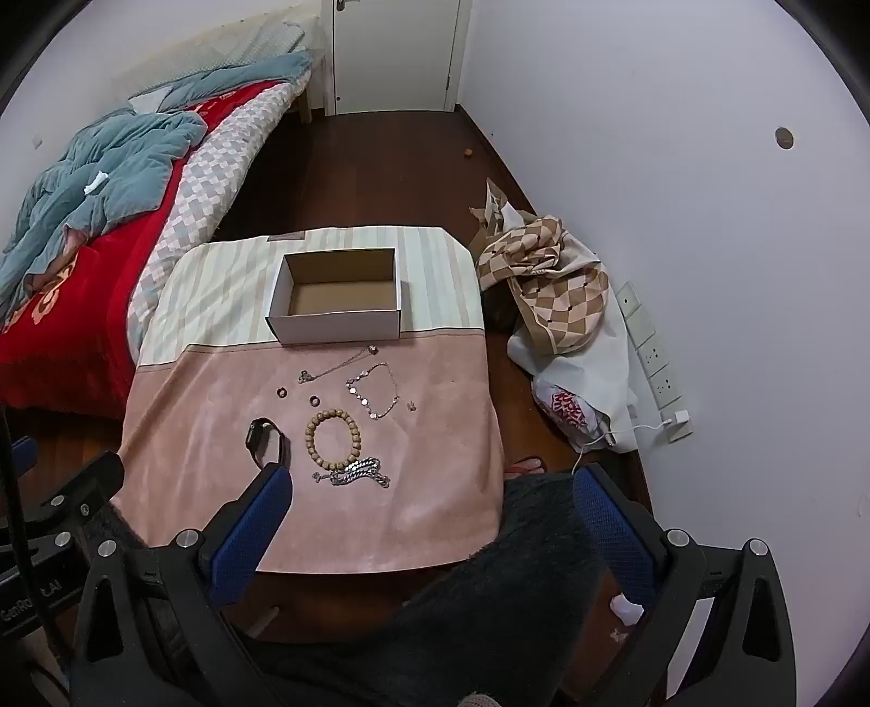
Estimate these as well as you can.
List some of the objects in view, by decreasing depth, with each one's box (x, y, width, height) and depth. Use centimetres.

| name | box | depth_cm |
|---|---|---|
| brown checkered bag | [477, 204, 132, 150] | 86.1 |
| white plastic bag | [532, 376, 75, 77] | 75.1 |
| white power strip | [617, 282, 76, 160] | 71.5 |
| open cardboard box | [266, 248, 135, 97] | 50.5 |
| black wristwatch | [245, 418, 45, 51] | 37.6 |

